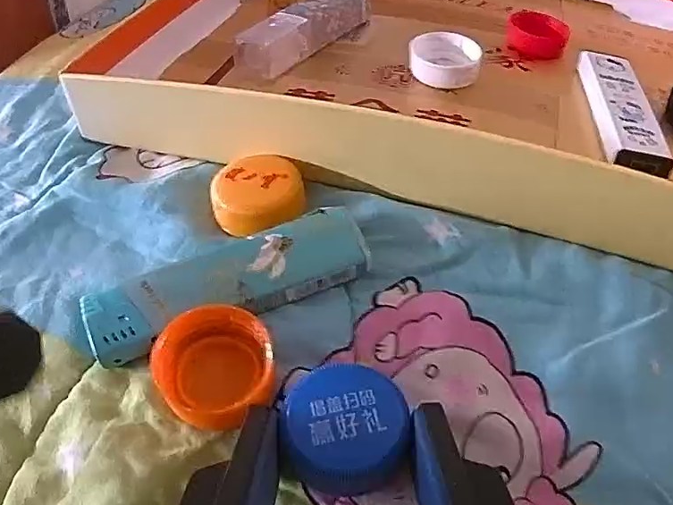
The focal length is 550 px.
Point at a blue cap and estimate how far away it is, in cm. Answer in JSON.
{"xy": [346, 438], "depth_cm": 11.3}
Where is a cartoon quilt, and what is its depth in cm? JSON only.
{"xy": [644, 406], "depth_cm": 12.8}
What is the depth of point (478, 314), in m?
0.15
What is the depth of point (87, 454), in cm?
12.4
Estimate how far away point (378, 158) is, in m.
0.17
